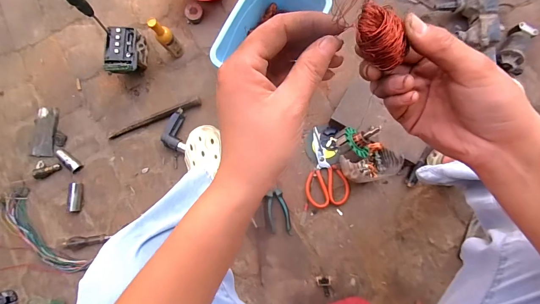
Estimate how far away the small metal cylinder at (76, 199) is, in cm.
82.2
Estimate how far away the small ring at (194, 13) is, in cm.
83.9
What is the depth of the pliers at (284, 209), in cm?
76.8
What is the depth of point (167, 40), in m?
0.751
